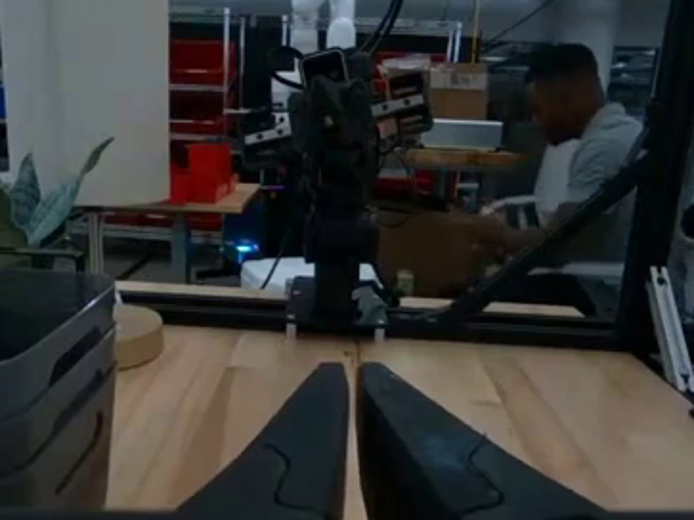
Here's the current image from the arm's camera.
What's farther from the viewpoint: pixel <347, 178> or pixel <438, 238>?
pixel <438, 238>
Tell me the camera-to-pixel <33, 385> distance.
The depth is 23.8 cm.
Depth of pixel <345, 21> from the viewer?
I'd estimate 208.9 cm.
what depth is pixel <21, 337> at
About 35.4 cm from the camera.
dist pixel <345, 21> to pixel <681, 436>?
Looks like 181.0 cm.
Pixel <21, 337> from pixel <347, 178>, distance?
Approximately 38.7 cm.
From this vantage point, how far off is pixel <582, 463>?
Pixel <582, 463> sits about 51.7 cm away.
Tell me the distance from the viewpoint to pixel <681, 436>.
58.2 cm, roughly.
